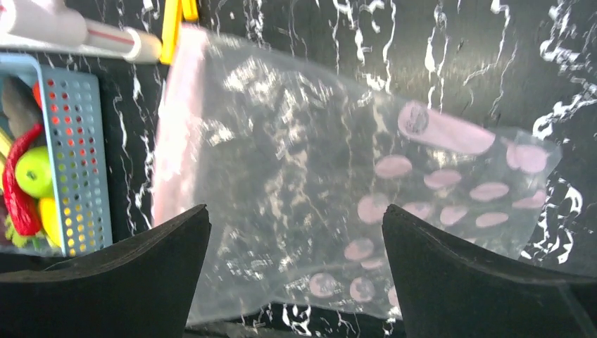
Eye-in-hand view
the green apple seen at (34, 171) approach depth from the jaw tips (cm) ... 18
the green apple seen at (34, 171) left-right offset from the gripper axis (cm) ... left 35
